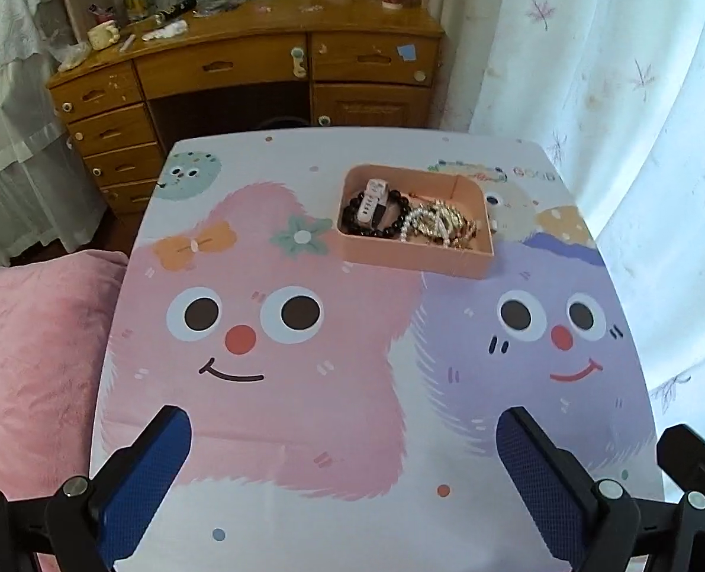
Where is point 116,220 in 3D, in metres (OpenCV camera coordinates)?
(-0.957, -0.280, 1.248)

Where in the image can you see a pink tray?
(419, 258)

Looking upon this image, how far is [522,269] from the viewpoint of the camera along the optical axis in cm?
43.3

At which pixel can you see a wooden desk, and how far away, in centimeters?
(247, 66), 82.2 centimeters

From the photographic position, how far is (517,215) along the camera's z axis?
48.4 centimetres

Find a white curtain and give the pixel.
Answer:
(668, 143)

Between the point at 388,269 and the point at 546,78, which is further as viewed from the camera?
the point at 546,78

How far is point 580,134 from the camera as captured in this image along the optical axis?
1.486ft

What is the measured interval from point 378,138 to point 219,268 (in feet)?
1.08

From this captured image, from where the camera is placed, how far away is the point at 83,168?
105.6 centimetres

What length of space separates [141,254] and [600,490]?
0.50 m

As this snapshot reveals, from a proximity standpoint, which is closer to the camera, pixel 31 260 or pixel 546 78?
pixel 546 78

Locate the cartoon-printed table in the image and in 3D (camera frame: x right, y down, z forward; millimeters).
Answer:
(342, 527), at (-7, 214, 273)

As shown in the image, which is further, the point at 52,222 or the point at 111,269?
the point at 52,222

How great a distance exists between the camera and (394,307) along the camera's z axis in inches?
15.53

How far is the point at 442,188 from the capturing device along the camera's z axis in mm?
471

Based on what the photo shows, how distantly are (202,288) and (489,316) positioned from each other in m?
0.33

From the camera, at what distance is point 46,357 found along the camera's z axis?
0.46 m

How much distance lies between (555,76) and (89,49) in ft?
4.10

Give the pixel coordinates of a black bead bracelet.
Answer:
(389,220)

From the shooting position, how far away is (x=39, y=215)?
1.01 meters

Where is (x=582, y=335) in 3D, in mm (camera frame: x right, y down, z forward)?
(286, 56, 384)
